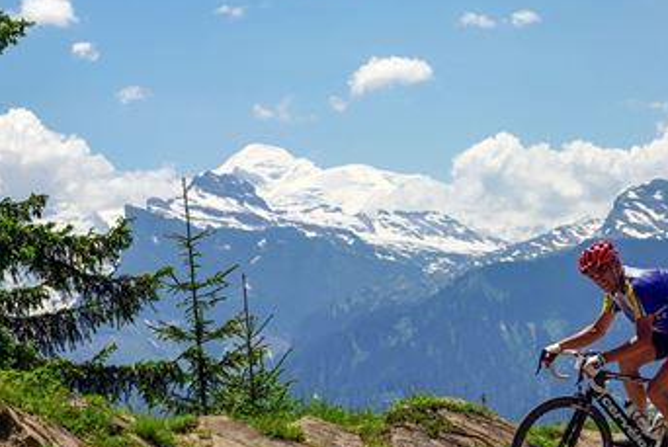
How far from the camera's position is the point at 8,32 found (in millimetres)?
23802

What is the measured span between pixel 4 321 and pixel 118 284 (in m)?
2.29

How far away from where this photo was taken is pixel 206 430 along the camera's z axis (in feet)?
53.1

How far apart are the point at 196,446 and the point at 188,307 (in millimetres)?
15079

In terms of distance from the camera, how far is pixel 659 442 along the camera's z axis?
1098 centimetres

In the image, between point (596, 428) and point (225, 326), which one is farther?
point (225, 326)

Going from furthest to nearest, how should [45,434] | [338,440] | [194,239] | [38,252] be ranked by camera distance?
[194,239] > [38,252] > [338,440] > [45,434]

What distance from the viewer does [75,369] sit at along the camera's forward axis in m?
24.2

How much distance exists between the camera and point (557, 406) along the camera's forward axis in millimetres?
11295

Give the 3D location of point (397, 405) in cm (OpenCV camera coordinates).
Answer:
(91, 258, 1771)

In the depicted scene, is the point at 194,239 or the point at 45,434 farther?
the point at 194,239

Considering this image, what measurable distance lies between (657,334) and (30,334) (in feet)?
56.9

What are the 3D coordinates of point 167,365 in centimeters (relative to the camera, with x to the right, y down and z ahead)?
(-343, 293, 2589)

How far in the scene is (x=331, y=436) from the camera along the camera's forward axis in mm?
17058

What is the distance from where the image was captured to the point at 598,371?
10875mm

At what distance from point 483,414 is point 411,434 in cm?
151

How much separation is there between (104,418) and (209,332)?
45.7ft

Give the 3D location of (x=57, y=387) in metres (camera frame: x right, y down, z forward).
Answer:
(-3.54, 2.10, 16.23)

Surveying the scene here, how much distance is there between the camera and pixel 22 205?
23.5 m

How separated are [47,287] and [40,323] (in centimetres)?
103

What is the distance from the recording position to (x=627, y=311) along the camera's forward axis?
10621mm

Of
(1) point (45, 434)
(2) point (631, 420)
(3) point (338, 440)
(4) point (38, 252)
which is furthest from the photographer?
(4) point (38, 252)

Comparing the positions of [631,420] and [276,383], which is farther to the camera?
[276,383]
